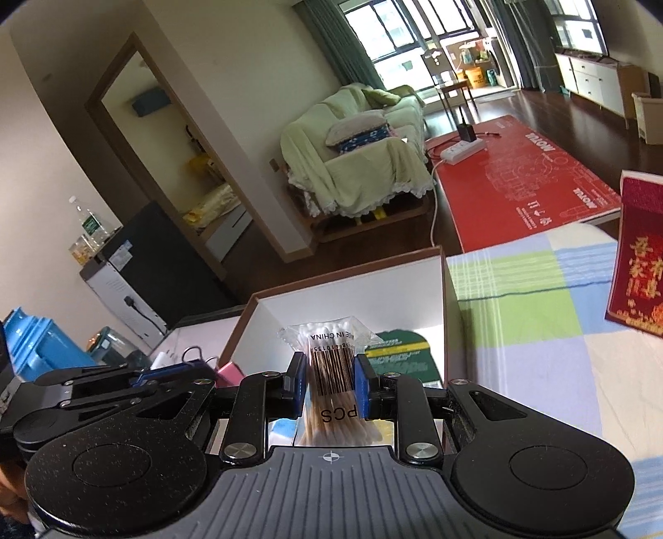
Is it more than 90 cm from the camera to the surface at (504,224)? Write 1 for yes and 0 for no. 0
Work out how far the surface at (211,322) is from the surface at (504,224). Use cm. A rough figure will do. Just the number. 68
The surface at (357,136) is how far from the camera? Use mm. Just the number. 1923
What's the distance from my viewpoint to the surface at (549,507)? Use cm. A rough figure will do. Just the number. 3
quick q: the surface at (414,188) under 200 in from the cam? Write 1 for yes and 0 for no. 1
